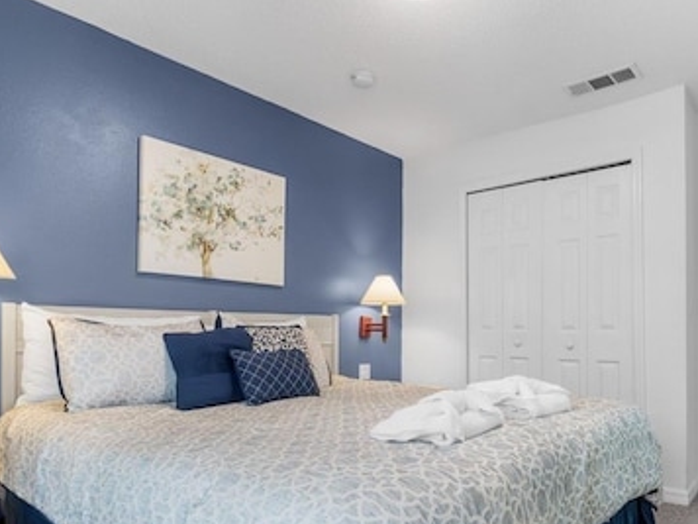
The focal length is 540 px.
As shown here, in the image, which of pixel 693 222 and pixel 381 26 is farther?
pixel 693 222

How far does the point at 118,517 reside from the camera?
148cm

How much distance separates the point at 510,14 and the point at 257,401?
7.07 ft

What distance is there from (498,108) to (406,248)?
1.43 meters

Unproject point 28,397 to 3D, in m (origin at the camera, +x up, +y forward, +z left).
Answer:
(-0.60, 2.39, 1.38)

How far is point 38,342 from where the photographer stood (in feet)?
7.97

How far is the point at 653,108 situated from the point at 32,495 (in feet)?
12.5

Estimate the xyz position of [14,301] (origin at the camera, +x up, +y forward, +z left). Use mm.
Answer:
(-191, 2520, 1480)

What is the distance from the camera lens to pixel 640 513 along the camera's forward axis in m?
2.19

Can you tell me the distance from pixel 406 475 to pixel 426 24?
2287 millimetres

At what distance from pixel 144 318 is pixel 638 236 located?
298 centimetres

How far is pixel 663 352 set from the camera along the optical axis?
3146mm

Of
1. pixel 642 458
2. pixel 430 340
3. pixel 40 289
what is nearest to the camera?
pixel 642 458

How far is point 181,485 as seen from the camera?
1323 mm

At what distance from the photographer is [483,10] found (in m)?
2.63

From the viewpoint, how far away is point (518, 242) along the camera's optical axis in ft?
13.2

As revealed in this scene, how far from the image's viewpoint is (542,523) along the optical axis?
142 cm

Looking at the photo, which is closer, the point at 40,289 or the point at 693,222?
the point at 40,289

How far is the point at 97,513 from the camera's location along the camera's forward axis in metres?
1.57

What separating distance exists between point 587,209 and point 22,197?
3.28m

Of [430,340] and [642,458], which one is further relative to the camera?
[430,340]

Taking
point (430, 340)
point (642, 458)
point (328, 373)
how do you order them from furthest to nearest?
1. point (430, 340)
2. point (328, 373)
3. point (642, 458)

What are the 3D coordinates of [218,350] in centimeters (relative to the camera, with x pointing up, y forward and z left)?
(-42, 253, 60)
